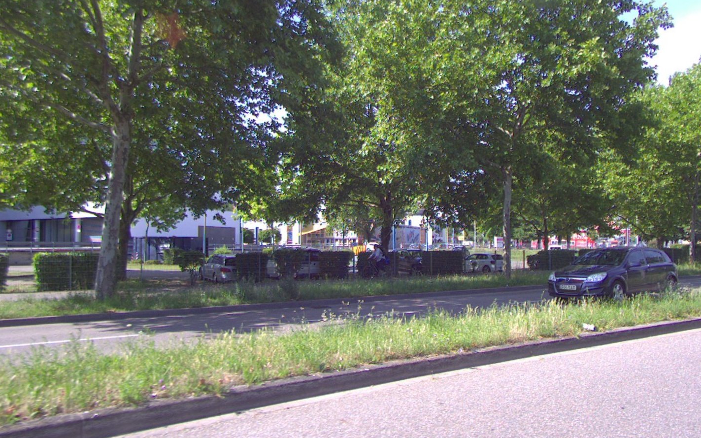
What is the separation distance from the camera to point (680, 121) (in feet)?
82.5

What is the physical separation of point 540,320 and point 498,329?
1122 mm

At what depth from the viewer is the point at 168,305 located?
1173 centimetres

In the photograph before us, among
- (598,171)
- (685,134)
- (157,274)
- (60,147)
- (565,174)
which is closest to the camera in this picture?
(60,147)

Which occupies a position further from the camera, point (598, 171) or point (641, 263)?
point (598, 171)

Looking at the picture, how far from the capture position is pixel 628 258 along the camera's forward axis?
12708 millimetres

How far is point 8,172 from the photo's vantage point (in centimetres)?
1815

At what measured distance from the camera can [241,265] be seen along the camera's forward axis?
22.2 metres

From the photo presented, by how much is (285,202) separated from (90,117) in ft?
38.0

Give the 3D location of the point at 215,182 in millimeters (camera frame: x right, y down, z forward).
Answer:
(-6264, -1622, 22584)

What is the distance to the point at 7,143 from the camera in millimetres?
17176

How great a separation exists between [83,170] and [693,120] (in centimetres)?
2816

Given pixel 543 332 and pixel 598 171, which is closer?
pixel 543 332

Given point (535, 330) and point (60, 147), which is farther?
point (60, 147)

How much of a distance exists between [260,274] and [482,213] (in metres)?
16.9

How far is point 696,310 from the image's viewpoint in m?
8.77

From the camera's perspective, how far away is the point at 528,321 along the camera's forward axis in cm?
689

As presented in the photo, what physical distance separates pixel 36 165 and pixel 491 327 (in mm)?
20243

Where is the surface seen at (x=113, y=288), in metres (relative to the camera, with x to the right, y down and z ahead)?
(-6.20, 1.75, 12.70)

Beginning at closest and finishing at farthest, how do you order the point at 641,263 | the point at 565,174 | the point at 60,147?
the point at 641,263
the point at 60,147
the point at 565,174

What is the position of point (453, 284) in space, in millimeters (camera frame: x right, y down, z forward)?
(3463, 2123, 16272)

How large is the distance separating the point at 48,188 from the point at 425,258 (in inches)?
736

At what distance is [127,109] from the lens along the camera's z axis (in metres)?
13.5
